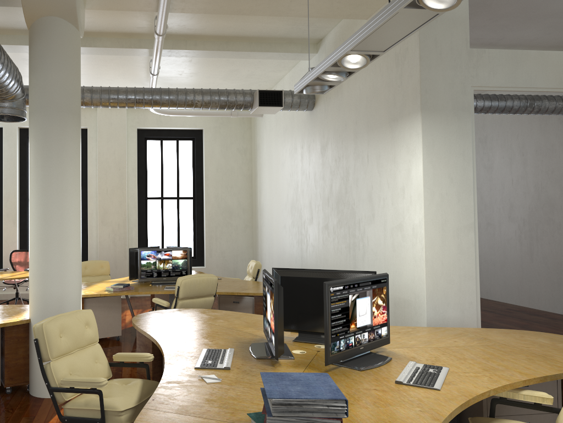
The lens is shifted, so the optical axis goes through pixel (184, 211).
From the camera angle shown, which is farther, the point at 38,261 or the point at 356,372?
the point at 38,261

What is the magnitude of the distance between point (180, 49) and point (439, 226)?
14.6ft

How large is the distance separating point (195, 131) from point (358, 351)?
9.14 m

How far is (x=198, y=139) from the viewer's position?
11837 millimetres

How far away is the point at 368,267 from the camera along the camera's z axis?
5987mm

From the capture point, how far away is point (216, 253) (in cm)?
1161

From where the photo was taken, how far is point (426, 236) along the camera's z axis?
15.9 feet

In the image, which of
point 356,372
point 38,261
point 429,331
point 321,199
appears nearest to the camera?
point 356,372

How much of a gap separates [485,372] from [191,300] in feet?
12.0

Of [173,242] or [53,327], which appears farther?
[173,242]

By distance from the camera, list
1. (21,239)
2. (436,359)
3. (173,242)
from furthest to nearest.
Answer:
(173,242)
(21,239)
(436,359)

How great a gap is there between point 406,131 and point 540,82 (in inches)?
56.1

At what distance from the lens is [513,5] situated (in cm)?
631

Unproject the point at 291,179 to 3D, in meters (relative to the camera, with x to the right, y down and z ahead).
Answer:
(1.95, -0.58, 8.88)

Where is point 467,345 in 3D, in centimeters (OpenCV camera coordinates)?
(209, 99, 360)

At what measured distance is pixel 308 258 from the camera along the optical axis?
26.3 feet

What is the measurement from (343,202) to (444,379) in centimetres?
407

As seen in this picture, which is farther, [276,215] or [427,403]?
[276,215]

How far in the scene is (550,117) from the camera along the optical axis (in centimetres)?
886

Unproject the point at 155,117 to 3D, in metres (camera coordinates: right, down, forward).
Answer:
(-0.67, -2.22, 11.55)

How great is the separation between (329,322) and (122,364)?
5.30 feet

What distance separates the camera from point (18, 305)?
561cm

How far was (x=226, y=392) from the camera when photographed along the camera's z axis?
8.66 ft
